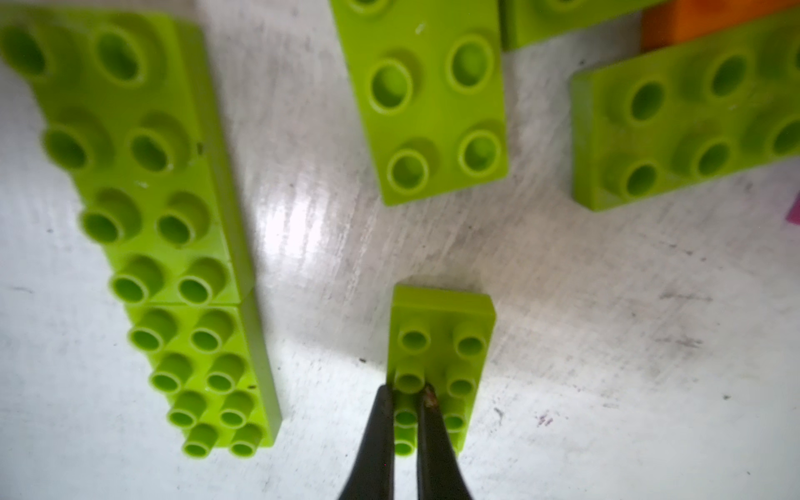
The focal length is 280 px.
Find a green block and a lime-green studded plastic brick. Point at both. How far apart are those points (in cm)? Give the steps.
Green block: at (443, 321), depth ≈ 8.4 cm
Lime-green studded plastic brick: at (420, 47), depth ≈ 5.8 cm
Difference in the image plane ≈ 6.0 cm
Depth difference = 8.4 − 5.8 = 2.6 cm
Total distance = √(difference in the image plane² + depth difference²) = √(6.0² + 2.6²) = 6.5 cm
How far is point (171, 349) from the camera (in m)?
0.084
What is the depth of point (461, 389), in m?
0.093
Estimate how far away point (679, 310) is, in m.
0.106
